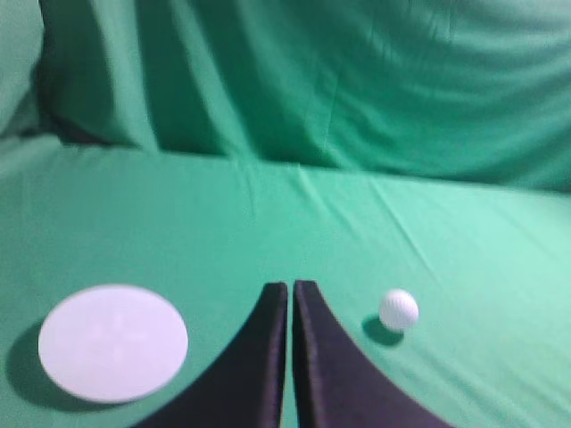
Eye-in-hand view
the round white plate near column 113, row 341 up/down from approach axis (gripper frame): 17.5 cm down
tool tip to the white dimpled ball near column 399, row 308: 34.5 cm
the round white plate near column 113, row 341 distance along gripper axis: 20.5 cm
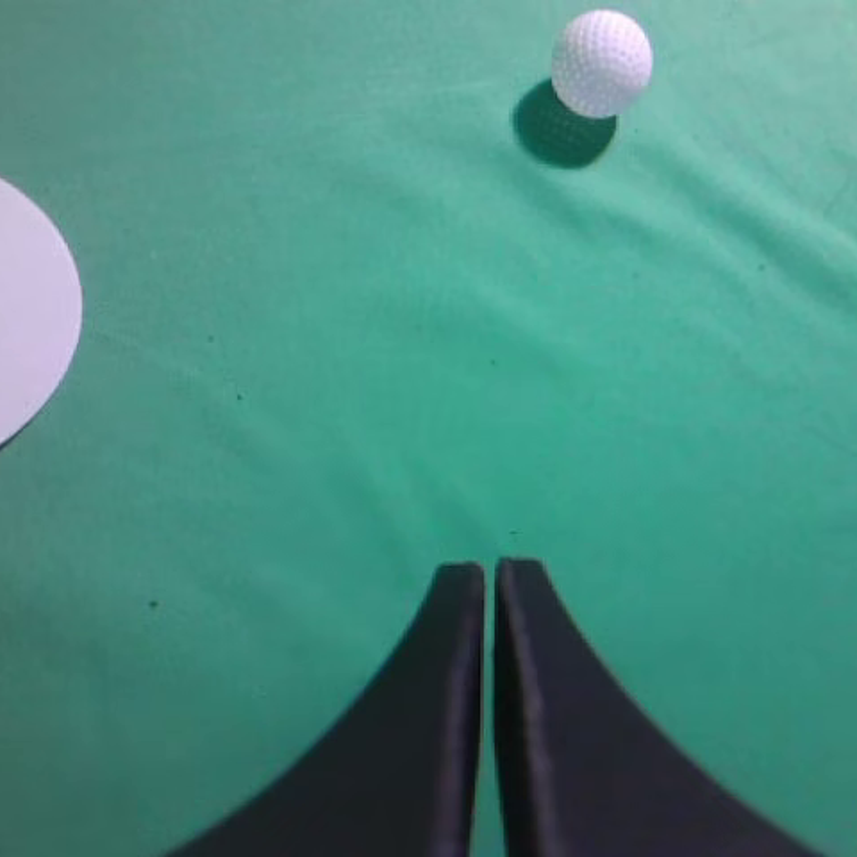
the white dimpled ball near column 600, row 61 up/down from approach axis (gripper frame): 7.2 cm up
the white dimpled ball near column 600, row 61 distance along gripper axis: 25.5 cm
